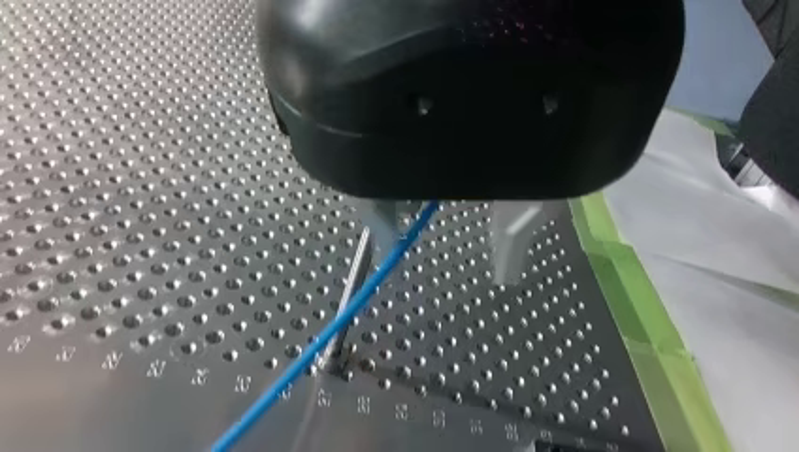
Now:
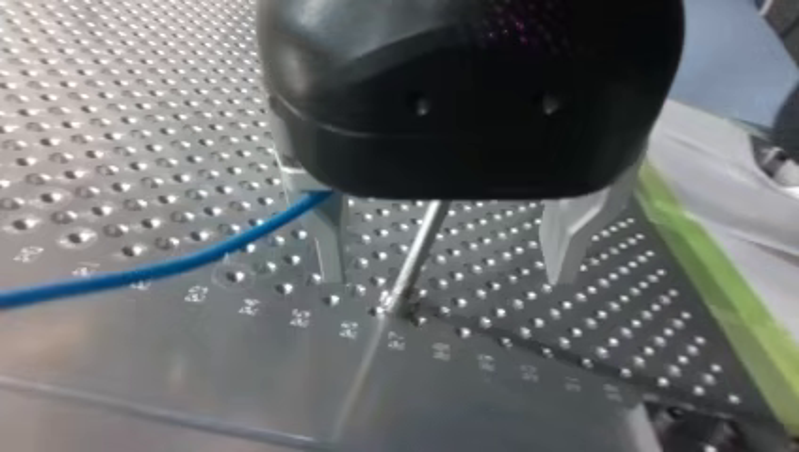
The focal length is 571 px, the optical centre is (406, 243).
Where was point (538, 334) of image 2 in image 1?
[453, 379]
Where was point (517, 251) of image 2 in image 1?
[447, 297]
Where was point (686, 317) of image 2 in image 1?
[597, 350]
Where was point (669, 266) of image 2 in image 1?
[591, 298]
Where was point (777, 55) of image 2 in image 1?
[753, 45]
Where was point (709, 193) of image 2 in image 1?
[654, 209]
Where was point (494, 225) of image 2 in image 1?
[430, 270]
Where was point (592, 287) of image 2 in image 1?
[512, 327]
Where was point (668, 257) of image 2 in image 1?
[592, 288]
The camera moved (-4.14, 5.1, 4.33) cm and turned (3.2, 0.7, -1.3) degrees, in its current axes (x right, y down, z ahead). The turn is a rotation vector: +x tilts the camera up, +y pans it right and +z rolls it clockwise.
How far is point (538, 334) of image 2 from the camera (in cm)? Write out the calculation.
In image 1: (453, 379)
Lens distortion: small
Corrected for the turn = (453, 379) rotated by (-3.2, -0.7, 1.3) degrees = (443, 414)
Disparity in x = 443 - 538 = -95 px
Pixels from centre = 443 - 406 = 37 px
Depth = (focal length × move right - pixels from centre × move ahead) / disparity = (571 × (-4.14) - 37 × 4.33) / (-95) = (-2363.94 - 160.21) / (-95) = -2524.15 / (-95) = 26.6 cm
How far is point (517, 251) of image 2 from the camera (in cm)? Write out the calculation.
In image 1: (447, 297)
Lens distortion: small
Corrected for the turn = (447, 297) rotated by (-3.2, -0.7, 1.3) degrees = (439, 330)
Disparity in y = 330 - 251 = 79 px
Pixels from centre = 330 - 243 = 87 px
Depth = (focal length × move down - pixels from centre × move ahead) / disparity = (571 × 5.1 - 87 × 4.33) / 79 = (2912.1 - 376.71) / 79 = 2535.39 / 79 = 32.1 cm
